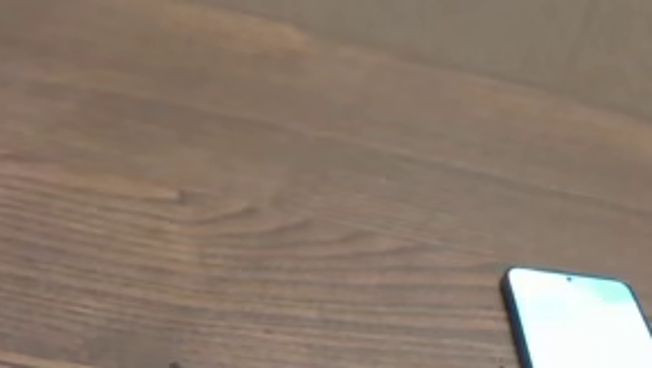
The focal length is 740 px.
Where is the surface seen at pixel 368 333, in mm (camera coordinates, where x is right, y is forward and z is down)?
(21, 340, 68)

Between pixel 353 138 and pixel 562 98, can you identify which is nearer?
pixel 353 138

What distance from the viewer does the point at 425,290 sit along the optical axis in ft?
1.220

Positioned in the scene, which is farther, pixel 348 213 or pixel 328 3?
pixel 328 3

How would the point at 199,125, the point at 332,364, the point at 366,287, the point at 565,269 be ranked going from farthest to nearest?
1. the point at 199,125
2. the point at 565,269
3. the point at 366,287
4. the point at 332,364

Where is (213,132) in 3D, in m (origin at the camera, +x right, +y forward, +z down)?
(-0.065, 0.456, -0.031)

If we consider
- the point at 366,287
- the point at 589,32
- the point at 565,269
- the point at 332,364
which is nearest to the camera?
the point at 332,364

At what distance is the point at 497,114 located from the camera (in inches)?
21.67

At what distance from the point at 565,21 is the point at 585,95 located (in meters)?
0.070

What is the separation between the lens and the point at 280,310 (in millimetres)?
344

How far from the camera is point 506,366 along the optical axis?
0.335m

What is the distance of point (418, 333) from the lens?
34.5cm

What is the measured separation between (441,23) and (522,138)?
0.411ft

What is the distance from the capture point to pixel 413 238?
404mm

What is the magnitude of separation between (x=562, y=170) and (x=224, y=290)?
26.3cm

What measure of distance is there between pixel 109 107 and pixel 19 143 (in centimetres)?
5.9

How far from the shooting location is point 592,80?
591mm

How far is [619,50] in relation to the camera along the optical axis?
0.575 m

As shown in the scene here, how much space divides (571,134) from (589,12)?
104 mm

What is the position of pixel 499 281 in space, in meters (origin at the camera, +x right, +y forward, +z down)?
(0.093, 0.386, 0.052)

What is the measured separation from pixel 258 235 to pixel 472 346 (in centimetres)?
12.1

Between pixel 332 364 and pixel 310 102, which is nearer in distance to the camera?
pixel 332 364

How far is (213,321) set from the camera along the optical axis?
0.332m
